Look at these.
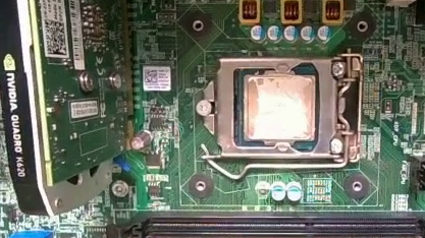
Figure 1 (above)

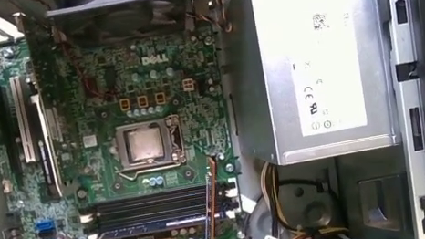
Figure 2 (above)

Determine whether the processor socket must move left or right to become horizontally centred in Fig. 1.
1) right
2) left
2

